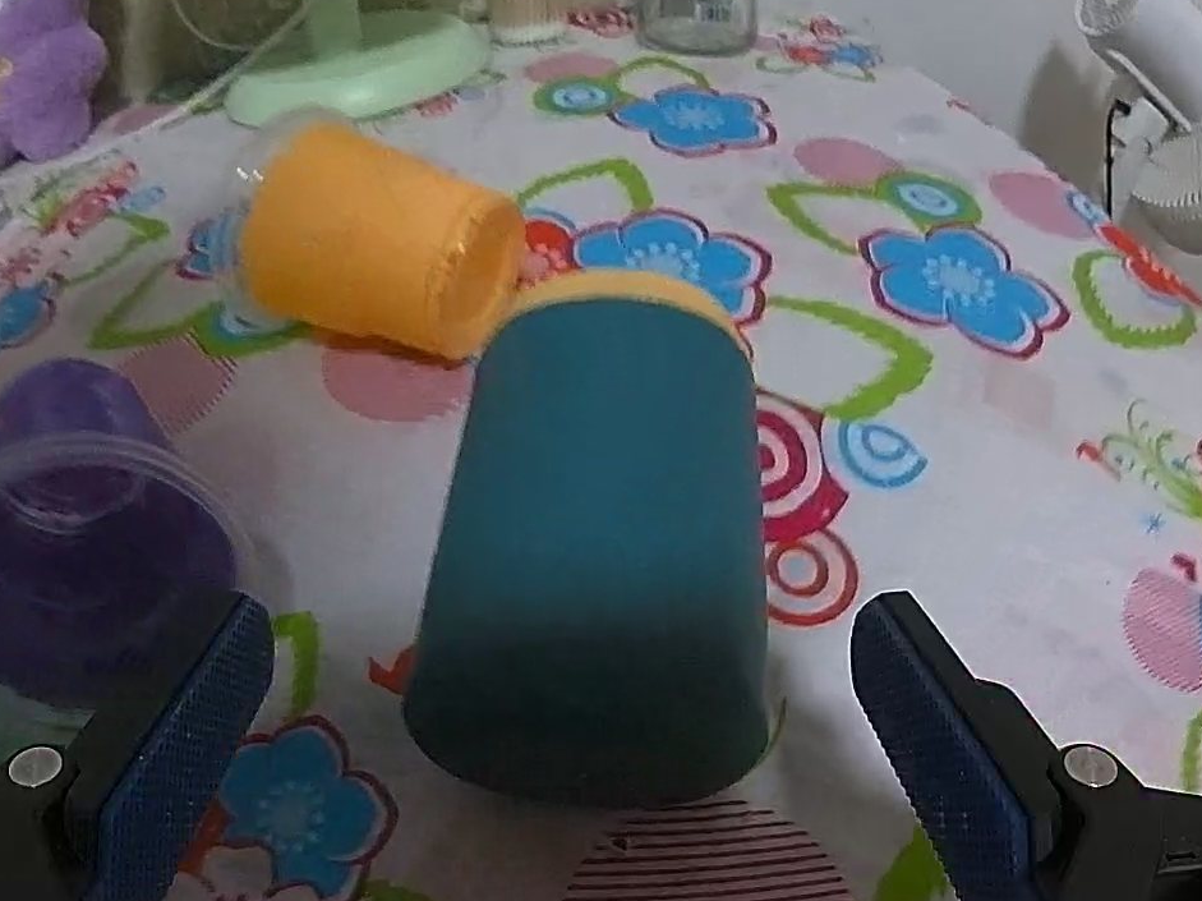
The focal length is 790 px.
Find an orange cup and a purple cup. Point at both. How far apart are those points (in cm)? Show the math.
Orange cup: at (357, 242), depth ≈ 21.6 cm
Purple cup: at (65, 552), depth ≈ 14.1 cm
Difference across the image ≈ 9.0 cm
Depth difference = 21.6 − 14.1 = 7.5 cm
Distance = √(difference across the image² + depth difference²) = √(9.0² + 7.5²) = 11.7 cm
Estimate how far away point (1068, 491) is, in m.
0.19
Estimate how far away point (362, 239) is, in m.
0.22
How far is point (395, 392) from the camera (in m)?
0.24
